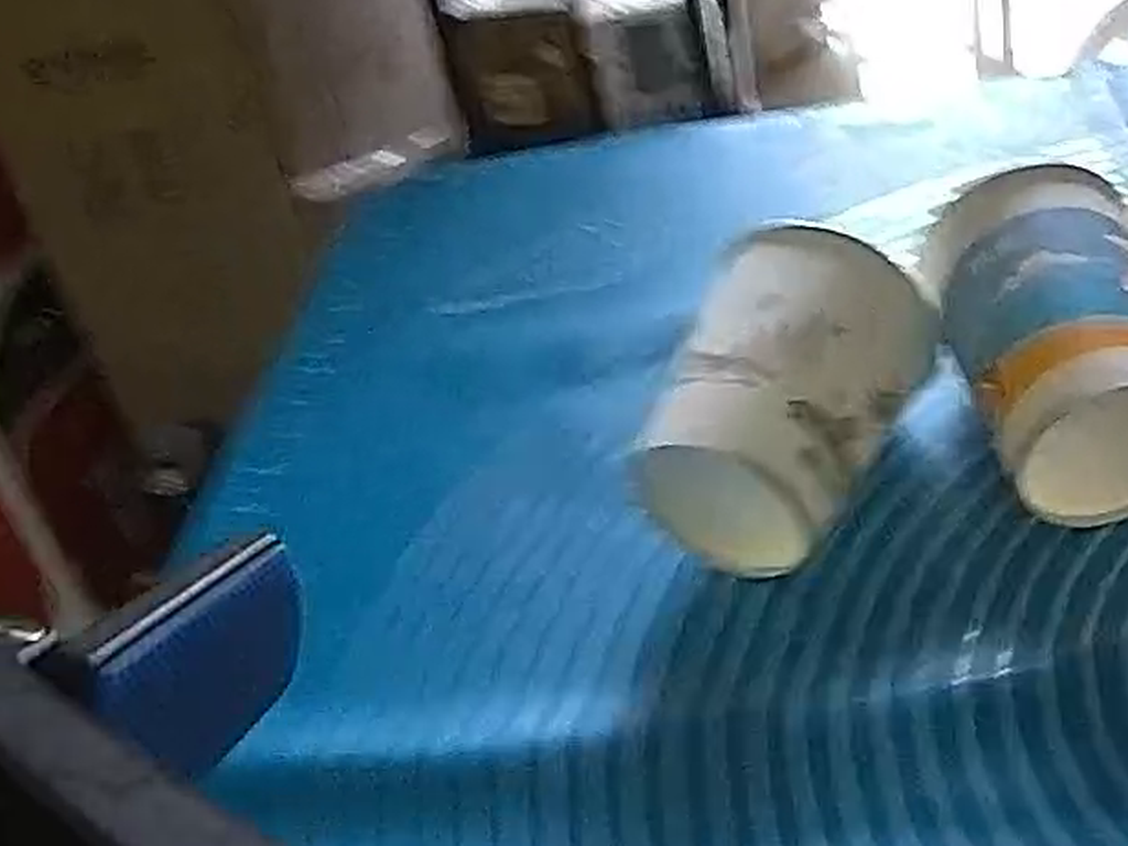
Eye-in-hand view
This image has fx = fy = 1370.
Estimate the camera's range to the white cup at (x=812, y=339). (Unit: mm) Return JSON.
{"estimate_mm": 343}

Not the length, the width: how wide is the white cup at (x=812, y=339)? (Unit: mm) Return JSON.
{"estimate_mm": 56}

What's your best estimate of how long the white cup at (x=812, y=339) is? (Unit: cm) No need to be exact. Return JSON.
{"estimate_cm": 9}

